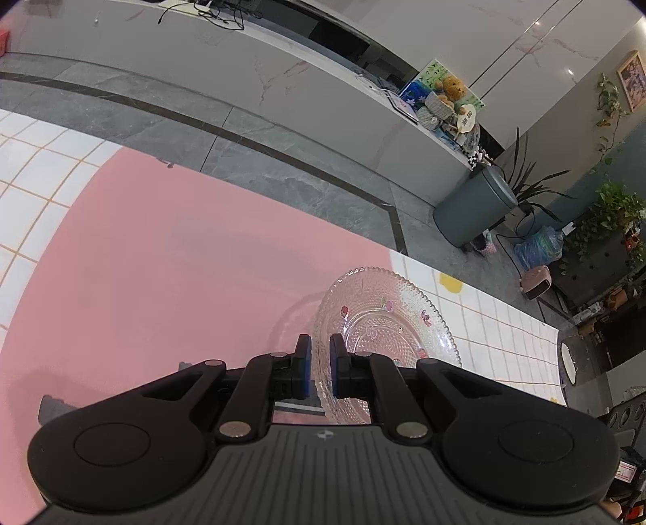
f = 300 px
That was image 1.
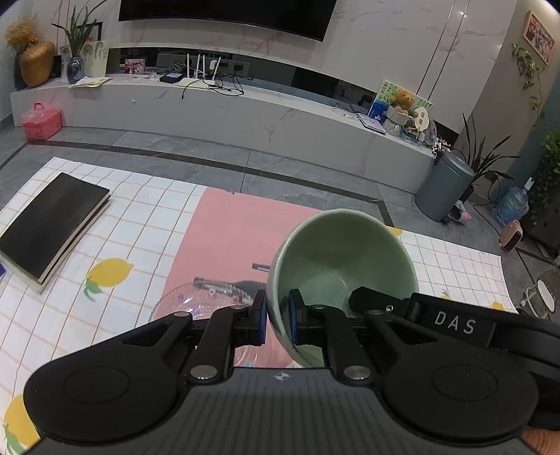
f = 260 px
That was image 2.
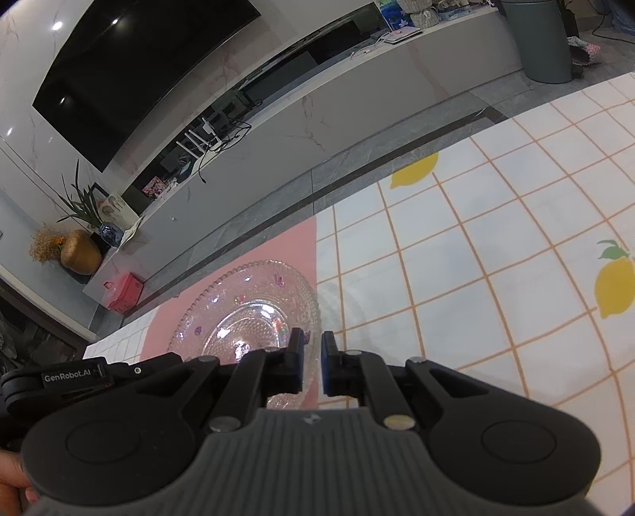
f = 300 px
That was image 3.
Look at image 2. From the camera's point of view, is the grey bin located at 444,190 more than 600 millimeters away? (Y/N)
Y.

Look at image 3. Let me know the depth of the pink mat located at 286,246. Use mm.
291

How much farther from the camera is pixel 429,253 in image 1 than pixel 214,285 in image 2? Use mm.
903

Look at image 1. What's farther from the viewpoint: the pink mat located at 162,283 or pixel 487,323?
pixel 487,323

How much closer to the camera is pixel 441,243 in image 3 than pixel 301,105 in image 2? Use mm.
1137

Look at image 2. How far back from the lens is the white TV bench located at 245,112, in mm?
1288

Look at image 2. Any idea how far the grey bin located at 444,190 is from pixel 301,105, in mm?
969

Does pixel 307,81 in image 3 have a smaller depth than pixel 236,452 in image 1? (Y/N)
N.

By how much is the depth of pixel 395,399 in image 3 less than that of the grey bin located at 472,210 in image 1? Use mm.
1214

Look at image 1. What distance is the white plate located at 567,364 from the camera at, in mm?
1220

